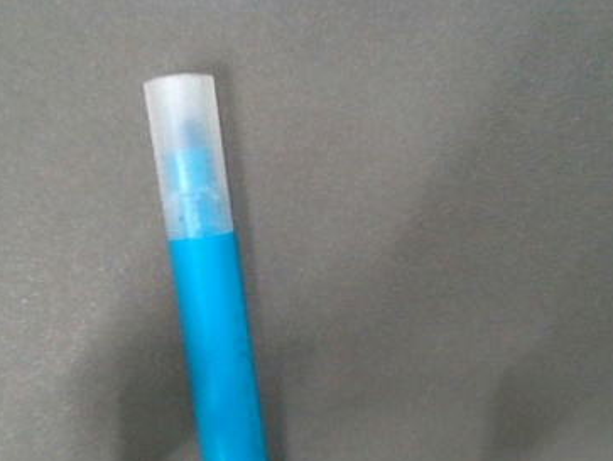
blue marker position in the image: (216, 385)
